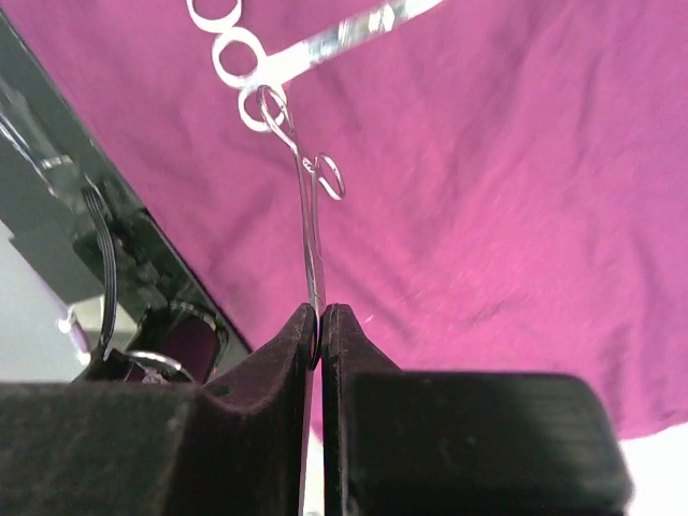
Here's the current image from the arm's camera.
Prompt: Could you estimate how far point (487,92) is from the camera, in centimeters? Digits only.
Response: 23.1

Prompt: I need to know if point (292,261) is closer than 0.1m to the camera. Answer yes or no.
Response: no

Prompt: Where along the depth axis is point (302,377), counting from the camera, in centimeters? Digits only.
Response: 7.9

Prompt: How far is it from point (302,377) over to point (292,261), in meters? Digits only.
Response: 0.221

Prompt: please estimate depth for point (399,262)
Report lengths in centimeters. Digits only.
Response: 29.3

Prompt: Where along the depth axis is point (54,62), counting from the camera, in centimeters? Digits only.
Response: 23.4

